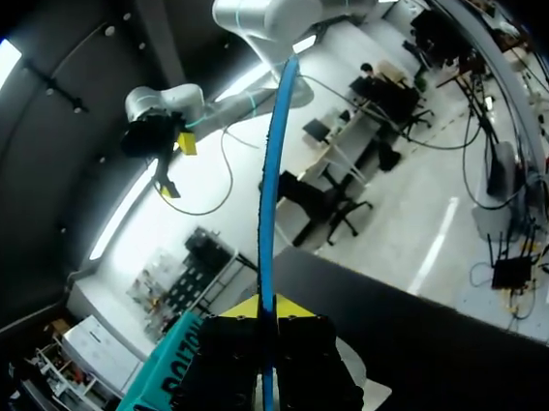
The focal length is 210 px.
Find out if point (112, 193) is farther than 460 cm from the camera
no
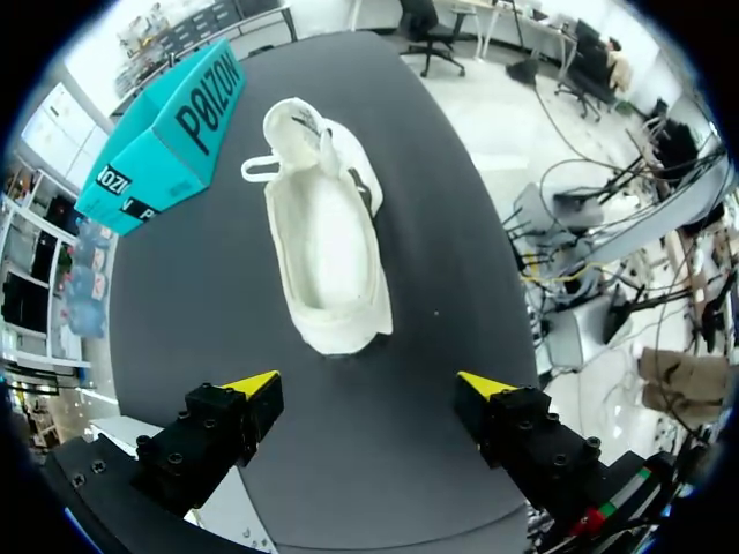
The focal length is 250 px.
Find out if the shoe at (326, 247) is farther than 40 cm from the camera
no
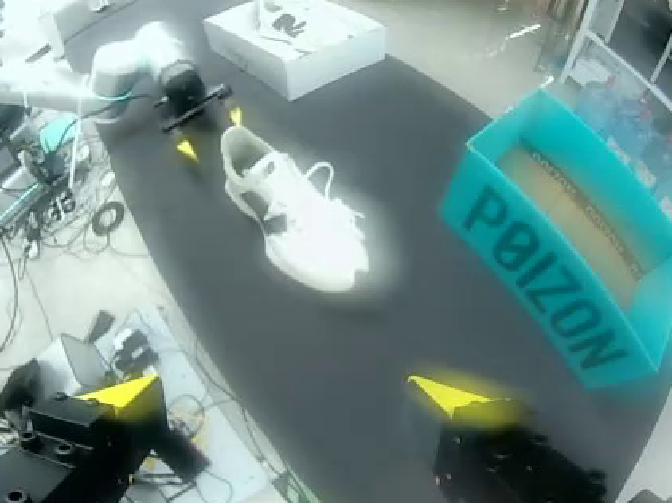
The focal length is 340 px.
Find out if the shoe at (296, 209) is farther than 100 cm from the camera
no
